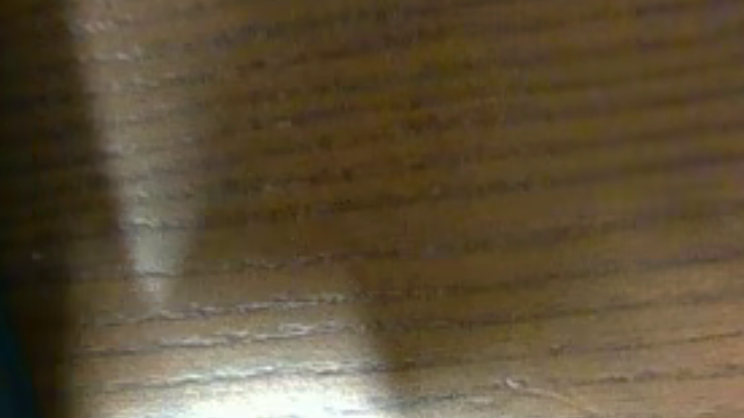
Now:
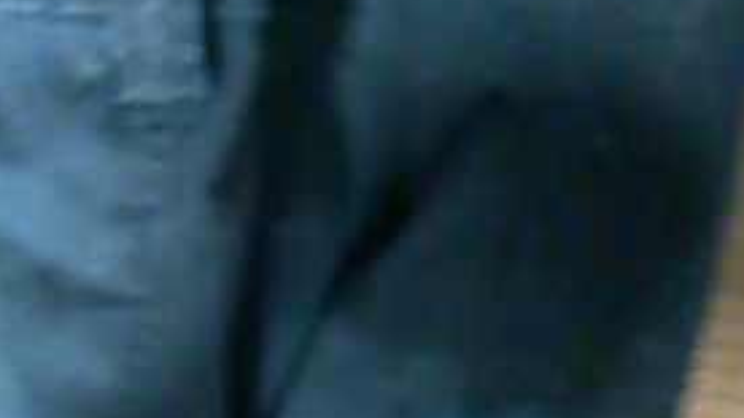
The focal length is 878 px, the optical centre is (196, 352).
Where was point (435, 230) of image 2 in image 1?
out of view
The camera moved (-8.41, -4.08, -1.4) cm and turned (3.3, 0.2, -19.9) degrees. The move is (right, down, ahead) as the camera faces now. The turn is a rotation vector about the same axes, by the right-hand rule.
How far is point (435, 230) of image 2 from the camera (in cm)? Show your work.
Same point in image 1: out of view, so can't triangulate
Depth by eye ≈ 13.4 cm
